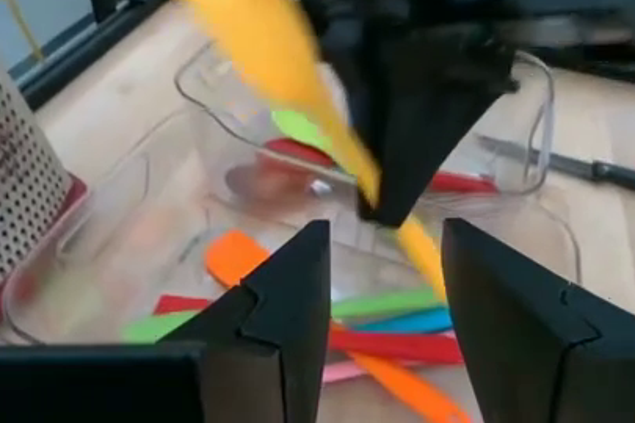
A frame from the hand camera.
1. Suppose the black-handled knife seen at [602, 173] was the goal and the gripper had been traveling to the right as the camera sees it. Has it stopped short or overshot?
stopped short
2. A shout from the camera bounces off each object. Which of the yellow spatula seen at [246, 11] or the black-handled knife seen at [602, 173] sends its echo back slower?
the black-handled knife
